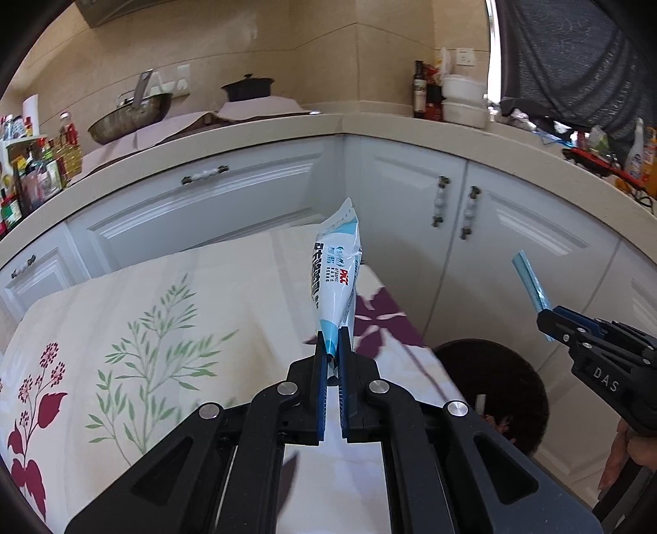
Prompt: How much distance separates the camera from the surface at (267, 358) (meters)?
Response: It's about 0.215 m away.

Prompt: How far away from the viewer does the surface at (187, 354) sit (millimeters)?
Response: 214 mm from the camera.

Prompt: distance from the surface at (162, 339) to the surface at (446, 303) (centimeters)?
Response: 62.1 cm

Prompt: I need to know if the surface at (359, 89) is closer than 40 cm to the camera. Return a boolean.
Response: False

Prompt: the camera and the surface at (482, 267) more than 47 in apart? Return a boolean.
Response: False

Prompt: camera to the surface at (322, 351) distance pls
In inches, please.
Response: That's 4.0 in.

